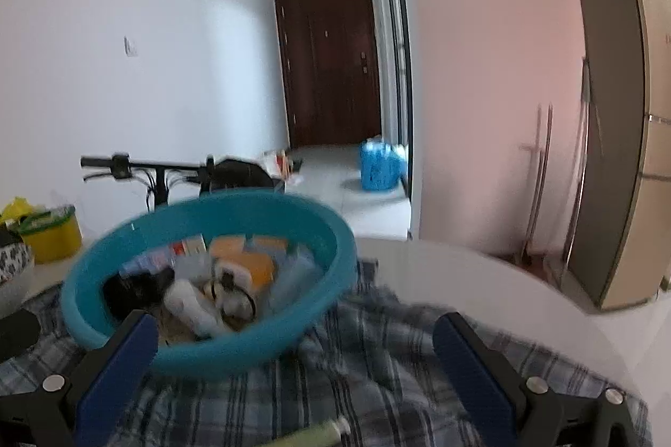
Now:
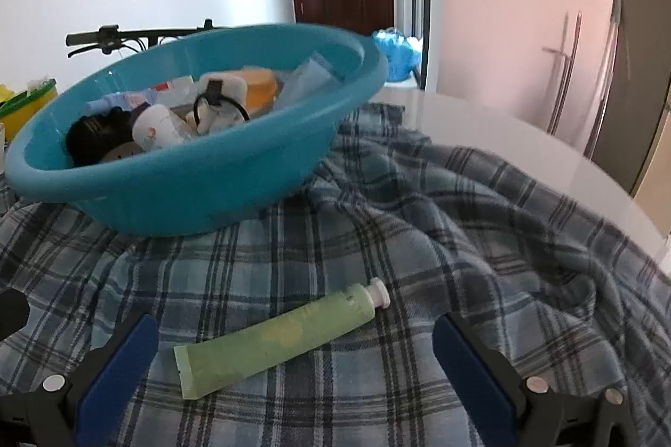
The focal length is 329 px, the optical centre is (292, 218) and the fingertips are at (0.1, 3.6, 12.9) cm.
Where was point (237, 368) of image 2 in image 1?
out of view
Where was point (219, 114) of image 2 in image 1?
[231, 296]
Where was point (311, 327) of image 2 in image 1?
[299, 446]
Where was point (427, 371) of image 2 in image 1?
out of view
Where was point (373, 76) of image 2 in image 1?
[349, 260]
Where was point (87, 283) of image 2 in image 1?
[135, 411]
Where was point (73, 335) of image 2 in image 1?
out of view
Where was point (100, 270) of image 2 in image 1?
[144, 402]
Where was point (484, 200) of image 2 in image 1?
[427, 351]
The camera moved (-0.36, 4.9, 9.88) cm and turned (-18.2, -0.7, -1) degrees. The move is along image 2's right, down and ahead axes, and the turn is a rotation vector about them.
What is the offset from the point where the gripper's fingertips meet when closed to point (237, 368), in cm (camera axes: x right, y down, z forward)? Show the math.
Match in image 1: out of view, so can't triangulate
Estimated depth ≈ 15.1 cm
Right of the camera ≈ -2.8 cm
Down from the camera ≈ 7.5 cm
From the fingertips = (right, down, depth) - fingertips = (-2.8, 7.5, 15.1) - (0.1, 3.6, 12.9) = (-2.9, 3.9, 2.2) cm
Would closing now pinch that exact spot? no
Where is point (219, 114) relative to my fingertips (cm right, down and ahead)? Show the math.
Match in image 1: (231, 296)
Lens distortion: too large to triangulate
Estimated depth ≈ 23.1 cm
Right of the camera ≈ -5.4 cm
Down from the camera ≈ -7.7 cm
From the fingertips = (right, down, depth) - fingertips = (-5.4, -7.7, 23.1) - (0.1, 3.6, 12.9) = (-5.5, -11.3, 10.2) cm
Would closing now pinch that exact spot? no
